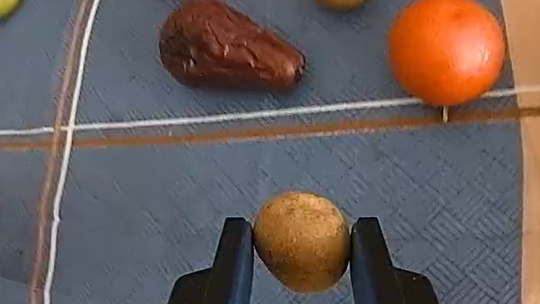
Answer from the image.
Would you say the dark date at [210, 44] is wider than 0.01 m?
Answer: Yep.
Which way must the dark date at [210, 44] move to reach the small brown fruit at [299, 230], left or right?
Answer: Right.
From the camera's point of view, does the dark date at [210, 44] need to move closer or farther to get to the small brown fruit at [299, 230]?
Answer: Closer.
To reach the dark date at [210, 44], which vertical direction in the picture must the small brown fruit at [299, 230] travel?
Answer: Up.
